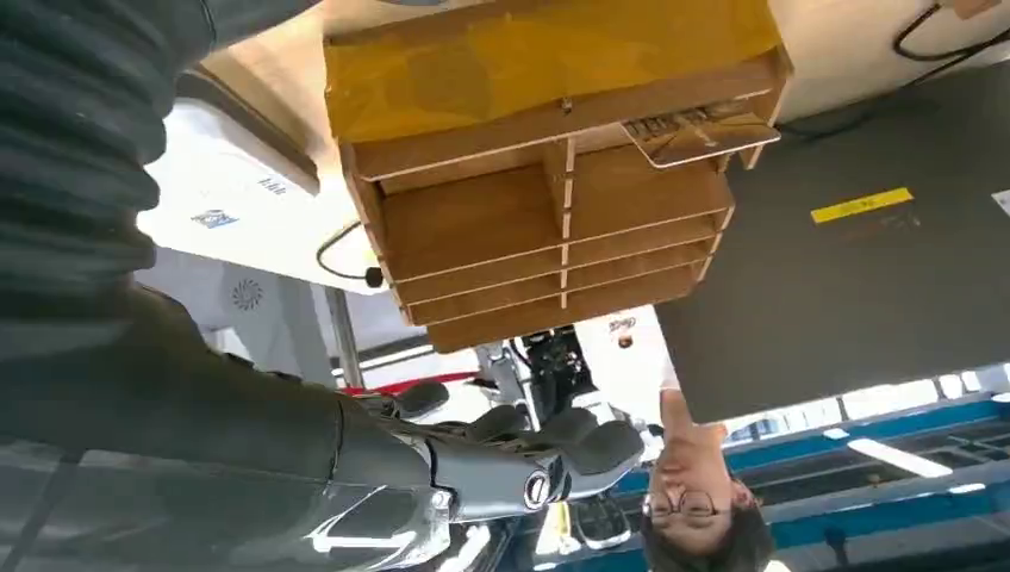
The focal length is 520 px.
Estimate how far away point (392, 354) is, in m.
6.144
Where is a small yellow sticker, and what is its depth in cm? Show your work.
Position in the image: (892, 197)
Opposite edges: (812, 218), (909, 193)
Apparent span = √((909 − 812)² + (218 − 193)²) = 100 px
Actual span ≈ 7.9 cm
Depth = focal length × actual span / apparent span = 520 × 7.9 / 100 = 41.1 cm
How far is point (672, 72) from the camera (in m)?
0.249
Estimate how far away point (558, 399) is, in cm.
222.8
